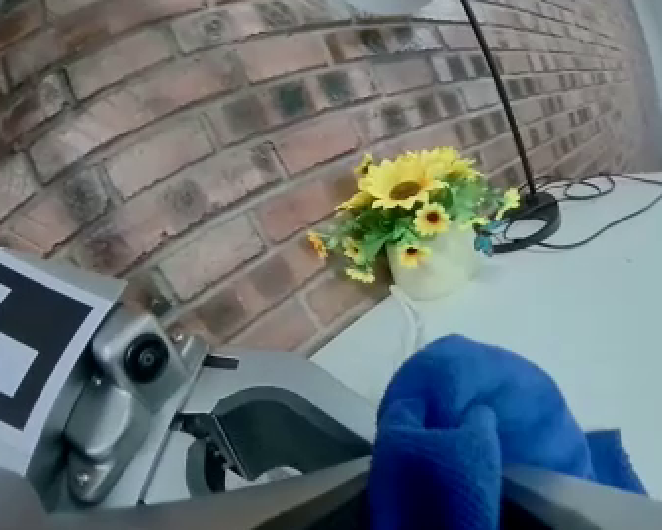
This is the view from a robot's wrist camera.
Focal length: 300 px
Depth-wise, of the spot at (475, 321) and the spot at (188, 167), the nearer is the spot at (475, 321).
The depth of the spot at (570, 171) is 0.666 m.
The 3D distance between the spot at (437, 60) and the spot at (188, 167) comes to 0.428 m.
